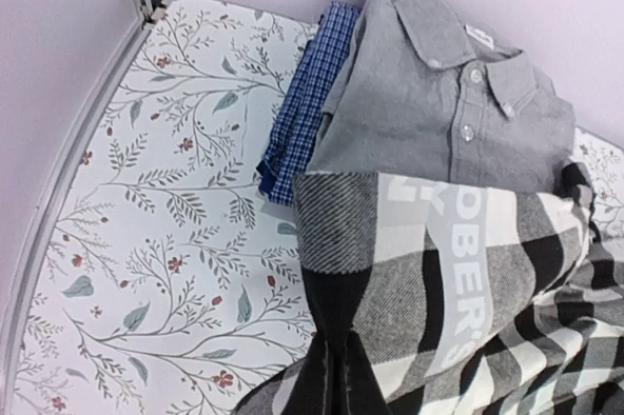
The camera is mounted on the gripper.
* **the blue fine-checked shirt located at <287, 157> offset left or right:** left 3.9 centimetres
